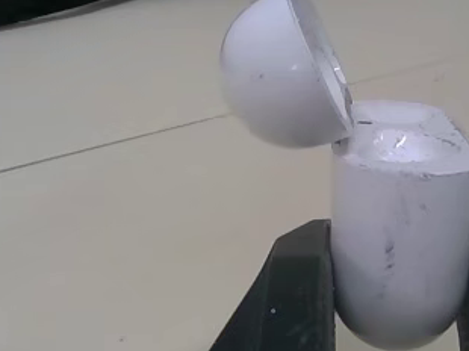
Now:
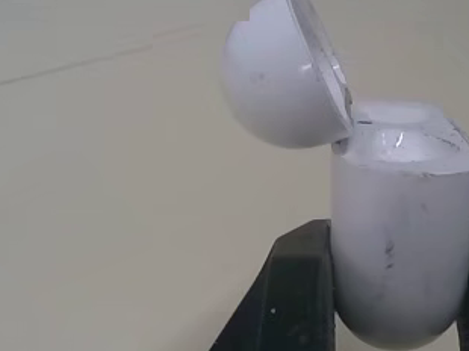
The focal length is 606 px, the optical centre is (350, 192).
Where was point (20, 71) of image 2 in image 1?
[226, 107]
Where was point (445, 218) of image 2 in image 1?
moved
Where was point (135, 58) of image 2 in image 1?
hidden
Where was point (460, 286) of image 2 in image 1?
on the gripper
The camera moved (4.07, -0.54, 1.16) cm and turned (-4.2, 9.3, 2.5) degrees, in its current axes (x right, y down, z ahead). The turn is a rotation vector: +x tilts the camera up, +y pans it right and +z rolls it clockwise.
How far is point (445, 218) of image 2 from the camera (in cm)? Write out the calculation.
Match in image 1: it moved, so can't triangulate
Depth by eye ≈ 7.5 cm
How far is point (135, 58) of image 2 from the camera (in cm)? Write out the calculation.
Match in image 1: hidden, so can't triangulate
Depth by eye ≈ 31.5 cm
